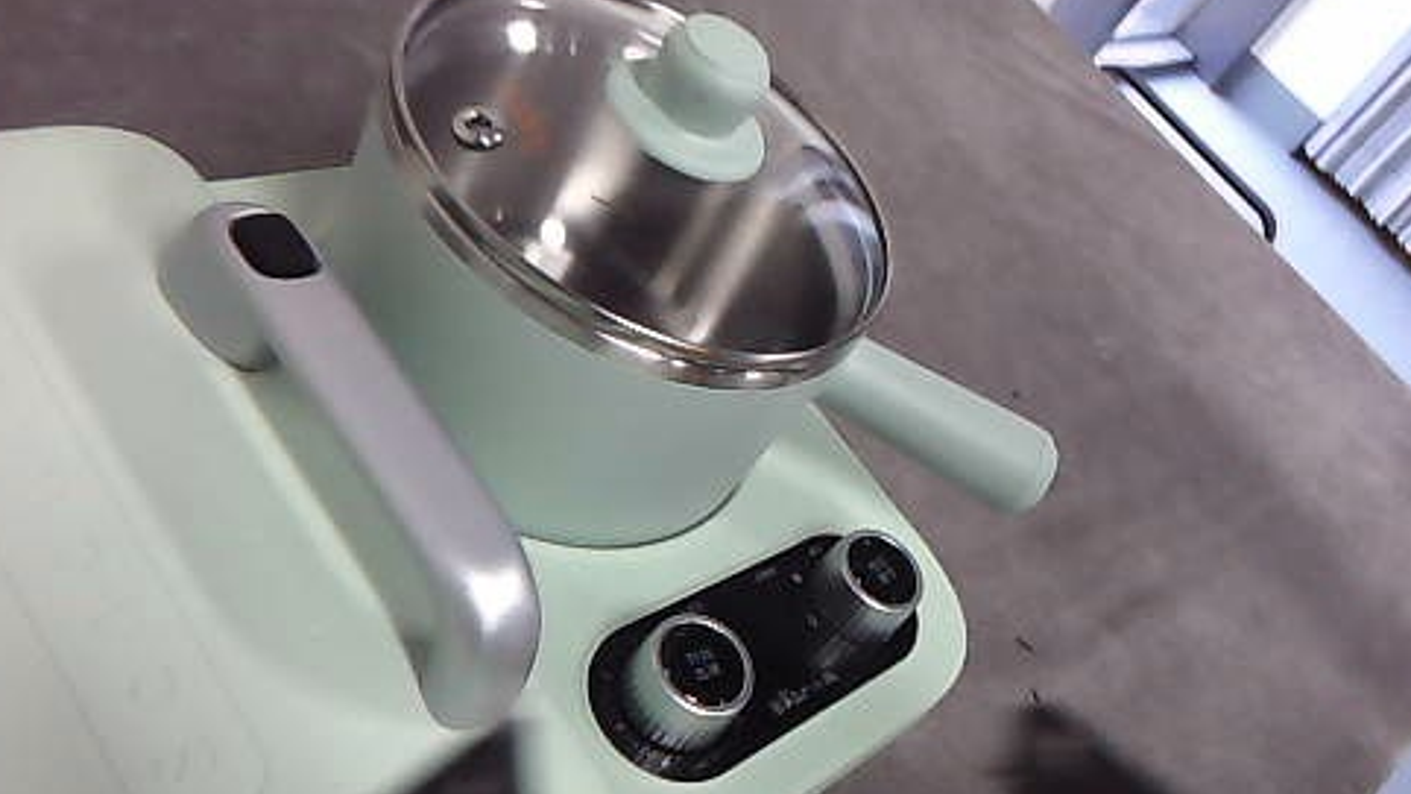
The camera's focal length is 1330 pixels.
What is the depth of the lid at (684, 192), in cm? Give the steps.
True span ≈ 15.0 cm
Edges: (391, 73), (885, 274)
Span in the image = √((885 − 391)² + (274 − 73)²) = 533 px
Depth = focal length × true span / span in the image = 1330 × 15.0 / 533 = 37.4 cm
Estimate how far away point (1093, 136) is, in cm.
90.9
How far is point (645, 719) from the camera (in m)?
0.36
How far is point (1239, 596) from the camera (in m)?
0.65
